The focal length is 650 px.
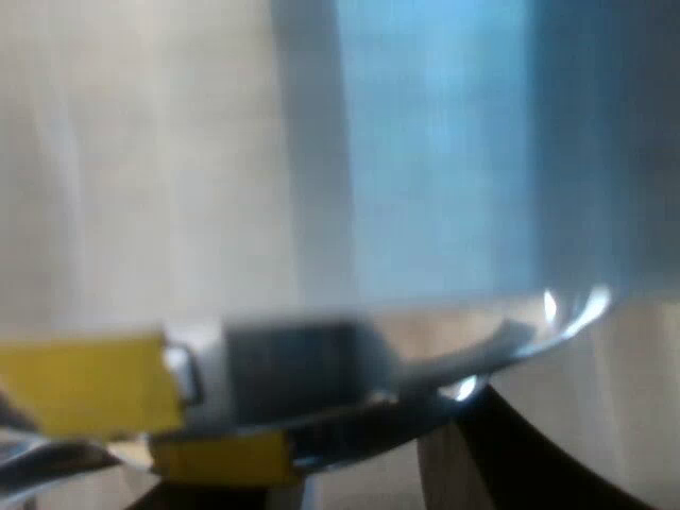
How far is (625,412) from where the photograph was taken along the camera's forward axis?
39.3 centimetres

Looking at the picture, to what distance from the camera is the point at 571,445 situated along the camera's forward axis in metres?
0.396

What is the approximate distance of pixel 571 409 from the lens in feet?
1.319

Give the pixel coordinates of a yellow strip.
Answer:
(223, 459)
